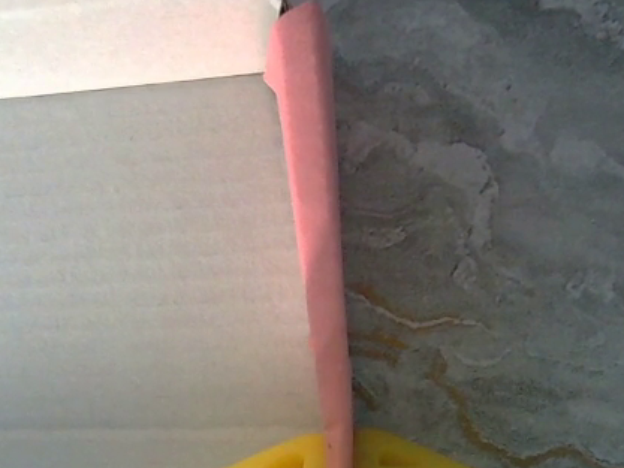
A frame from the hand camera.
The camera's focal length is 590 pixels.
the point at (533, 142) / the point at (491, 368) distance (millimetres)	38
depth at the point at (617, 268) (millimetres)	91
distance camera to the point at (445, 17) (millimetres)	94
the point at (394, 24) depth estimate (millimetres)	95
